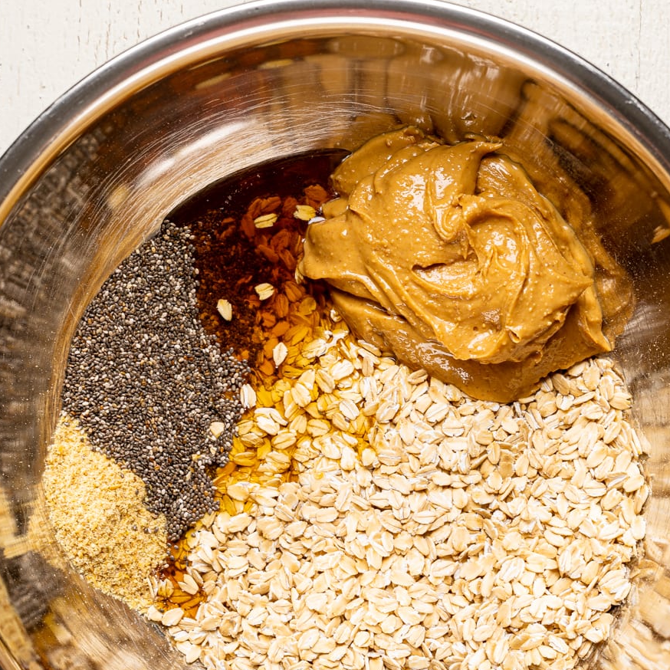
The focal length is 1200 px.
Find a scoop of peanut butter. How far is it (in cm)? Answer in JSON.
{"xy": [464, 264], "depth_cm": 38.9}
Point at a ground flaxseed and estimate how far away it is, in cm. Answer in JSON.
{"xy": [102, 516], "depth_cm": 39.4}
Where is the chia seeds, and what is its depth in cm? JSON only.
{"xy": [156, 379], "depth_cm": 40.5}
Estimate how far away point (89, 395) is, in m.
0.403
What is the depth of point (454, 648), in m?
0.395
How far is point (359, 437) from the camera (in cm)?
41.1
